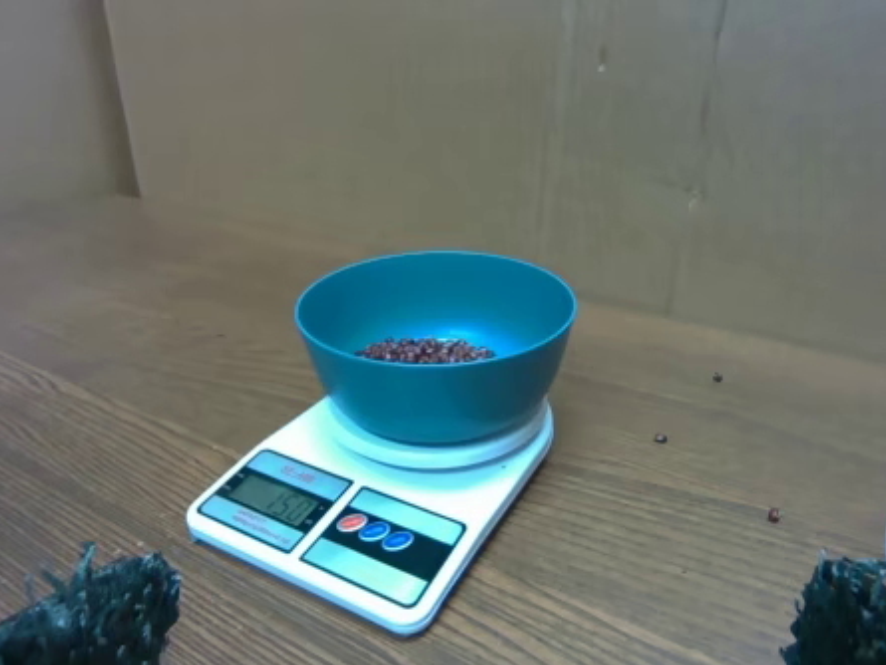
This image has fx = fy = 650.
[request] What lateral correction lines the TCP up with the display seen at (261, 494)?
A) 0.131 meters to the right
B) 0.131 meters to the left
[reply] B) 0.131 meters to the left
[request] What lateral correction lines the TCP up with the scale seen at (363, 514)?
A) 0.071 meters to the right
B) 0.071 meters to the left
[reply] B) 0.071 meters to the left
[request] What lateral correction lines the TCP up with the bowl seen at (486, 299)? In m, please.
[reply] 0.007 meters to the left
[request] Please estimate how far the bowl seen at (486, 299) lies ahead of the gripper tips along its pointing axis.
A) 0.211 meters
B) 0.068 meters
C) 0.369 meters
D) 0.120 meters
[reply] C) 0.369 meters
